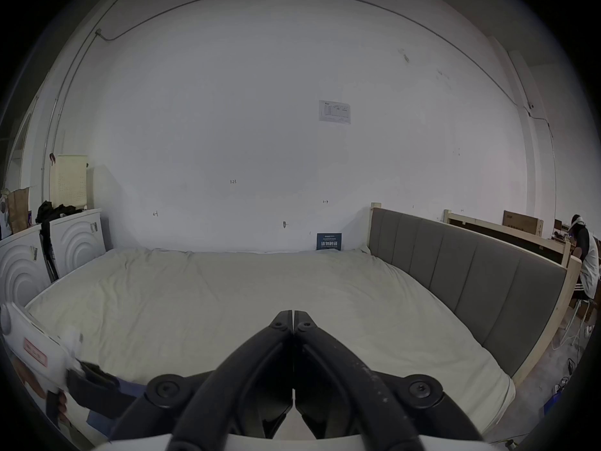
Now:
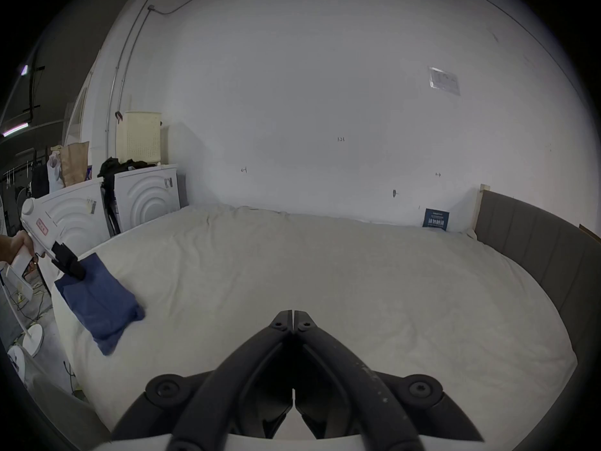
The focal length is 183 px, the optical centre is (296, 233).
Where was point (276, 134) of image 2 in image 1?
[179, 180]
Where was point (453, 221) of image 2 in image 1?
[346, 240]
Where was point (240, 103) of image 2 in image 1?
[151, 150]
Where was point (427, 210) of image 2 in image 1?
[319, 235]
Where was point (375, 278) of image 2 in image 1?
[241, 306]
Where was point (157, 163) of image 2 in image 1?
[84, 207]
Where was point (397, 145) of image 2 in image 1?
[283, 181]
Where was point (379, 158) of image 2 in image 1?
[268, 195]
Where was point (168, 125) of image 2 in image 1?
[93, 167]
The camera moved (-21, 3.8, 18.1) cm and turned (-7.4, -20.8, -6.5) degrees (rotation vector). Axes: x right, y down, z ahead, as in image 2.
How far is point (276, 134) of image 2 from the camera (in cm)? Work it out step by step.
In image 1: (179, 180)
Lens distortion: too large to triangulate
Depth by eye ~ 105.1 cm
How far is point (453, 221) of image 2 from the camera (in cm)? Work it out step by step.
In image 1: (346, 240)
Lens distortion: too large to triangulate
Depth by eye ~ 89.5 cm
